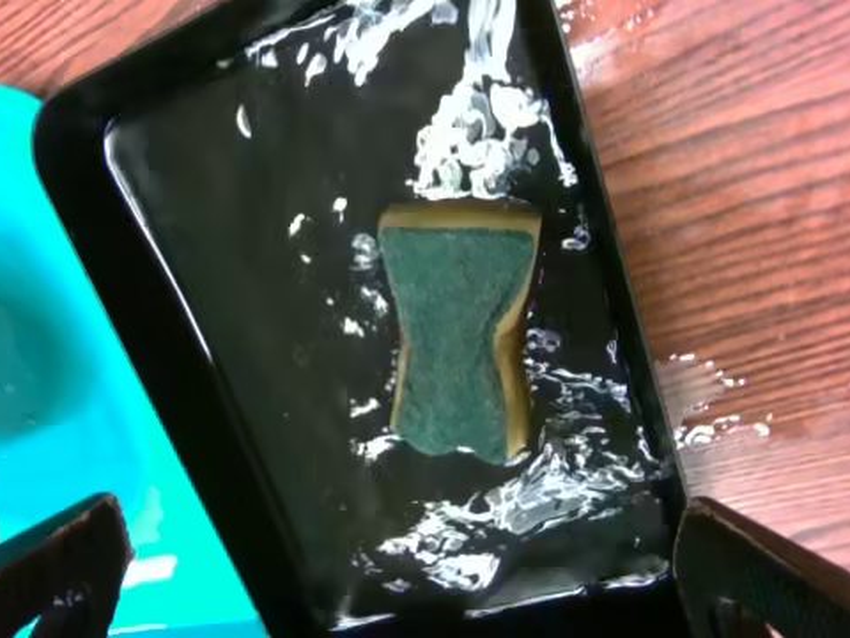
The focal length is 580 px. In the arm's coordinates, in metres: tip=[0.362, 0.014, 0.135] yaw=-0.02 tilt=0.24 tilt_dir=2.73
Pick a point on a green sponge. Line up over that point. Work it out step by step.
Green sponge: at (457, 245)
Where the gripper would land: (472, 314)
Error right in the image ≈ -0.006 m
Error up in the image ≈ 0.024 m
Image right, in the arm's axes = (cos(yaw), sin(yaw)) = (cos(-0.02), sin(-0.02)) = (1.000, -0.020)
Image up, in the arm's axes = (-sin(yaw), cos(yaw)) = (0.020, 1.000)
Move = error right · image right + error up · image up = -0.006 · (1.000, -0.020) + 0.024 · (0.020, 1.000) = (-0.006, 0.024) m
Goal = tip + move = (0.362, 0.014) + (-0.006, 0.024) = (0.356, 0.038) m
Length of the move = √((-0.006)² + 0.024²) = 0.025 m
Already lined up (within 0.02 m)? 0.025 ≥ 0.02, so no
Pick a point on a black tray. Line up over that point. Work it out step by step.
Black tray: at (158, 156)
Where the gripper would land: (472, 314)
Error right in the image ≈ -0.134 m
Error up in the image ≈ 0.047 m
Image right, in the arm's axes = (cos(yaw), sin(yaw)) = (cos(-0.02), sin(-0.02)) = (1.000, -0.020)
Image up, in the arm's axes = (-sin(yaw), cos(yaw)) = (0.020, 1.000)
Move = error right · image right + error up · image up = -0.134 · (1.000, -0.020) + 0.047 · (0.020, 1.000) = (-0.133, 0.050) m
Goal = tip + move = (0.362, 0.014) + (-0.133, 0.050) = (0.229, 0.064) m
Length of the move = √((-0.133)² + 0.050²) = 0.142 m
Already lined up (within 0.02 m)? 0.142 ≥ 0.02, so no
